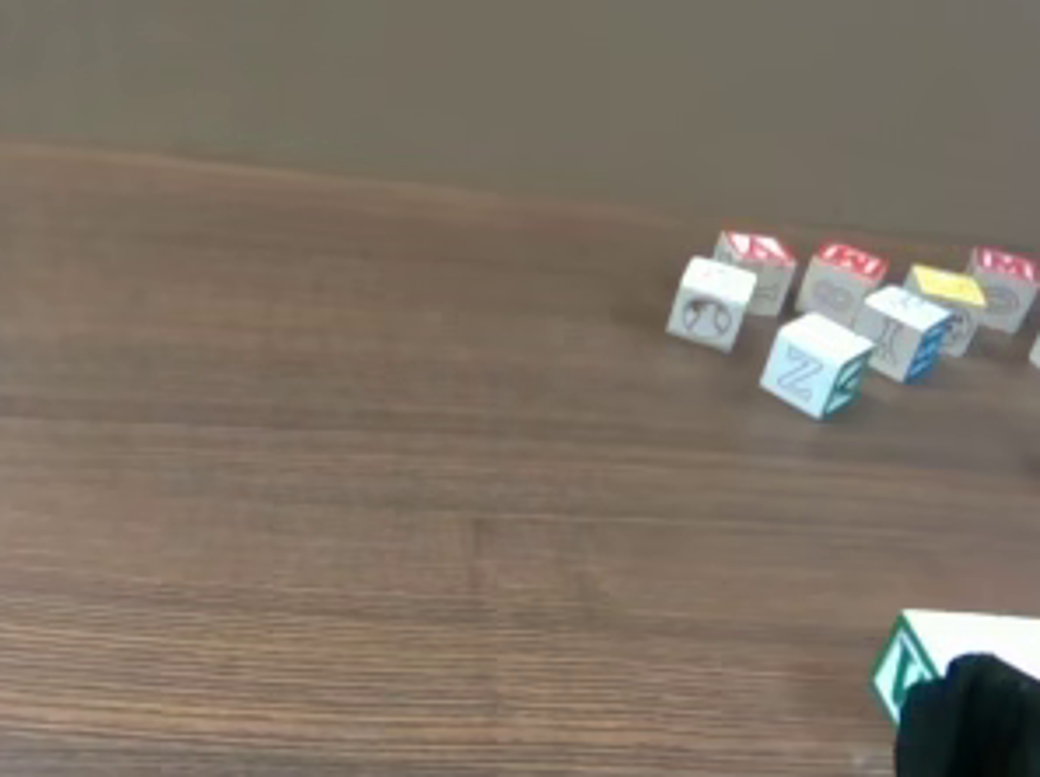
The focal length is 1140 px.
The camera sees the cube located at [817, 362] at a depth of 0.469 meters.
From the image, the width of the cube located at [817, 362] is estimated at 0.037 meters.
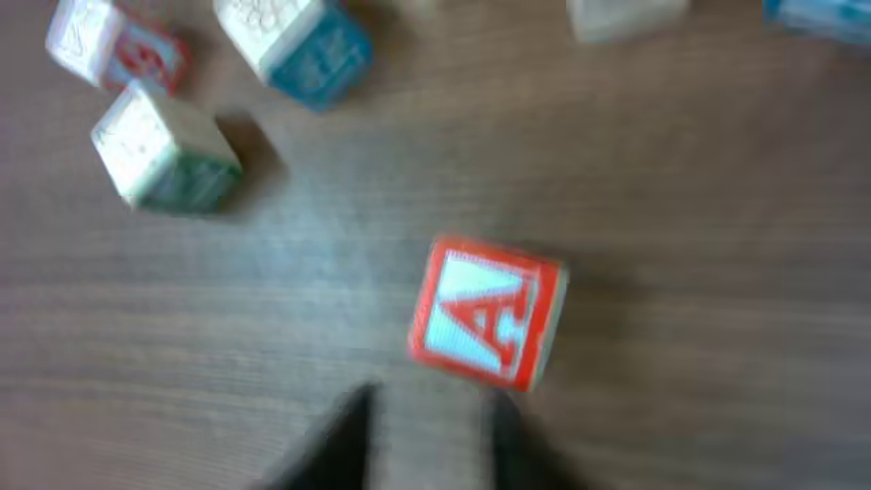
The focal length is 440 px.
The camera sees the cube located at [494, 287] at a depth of 0.100 meters.
